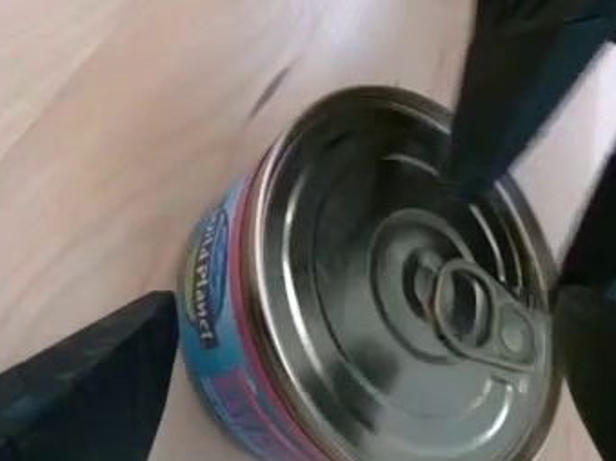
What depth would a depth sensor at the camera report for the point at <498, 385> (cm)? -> 11.9 cm.
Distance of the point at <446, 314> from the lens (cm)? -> 11.8 cm.
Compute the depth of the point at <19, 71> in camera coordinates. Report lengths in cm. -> 12.7 cm.
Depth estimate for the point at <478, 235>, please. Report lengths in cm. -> 13.2 cm.
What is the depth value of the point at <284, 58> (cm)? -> 17.5 cm.
